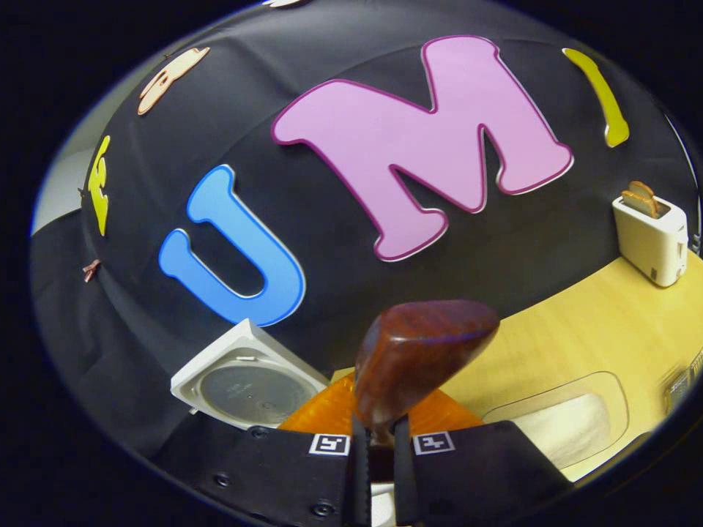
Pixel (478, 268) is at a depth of 36.6 cm.
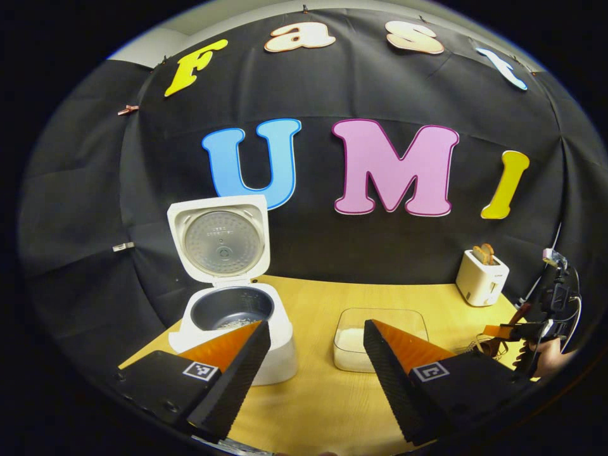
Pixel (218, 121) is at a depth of 53.6 cm.
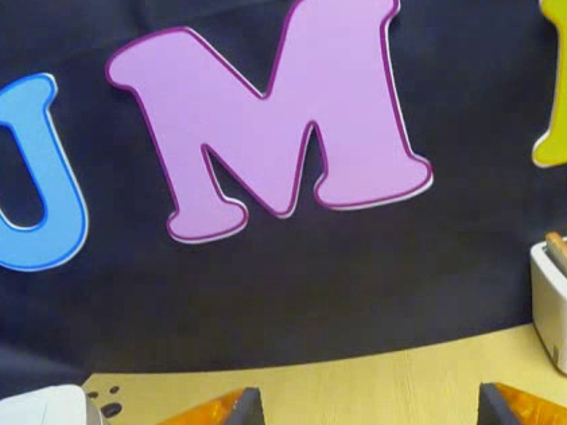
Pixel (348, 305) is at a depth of 64.4 cm.
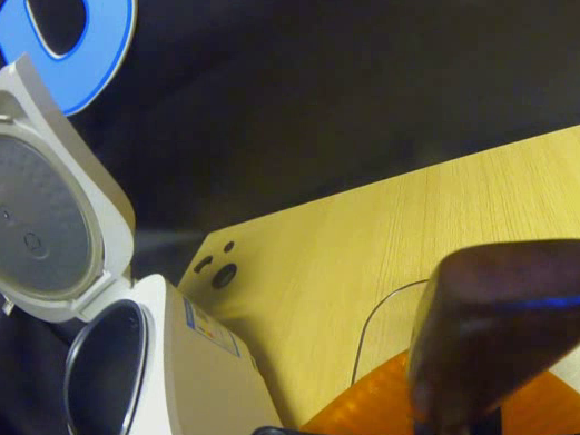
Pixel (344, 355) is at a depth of 31.7 cm.
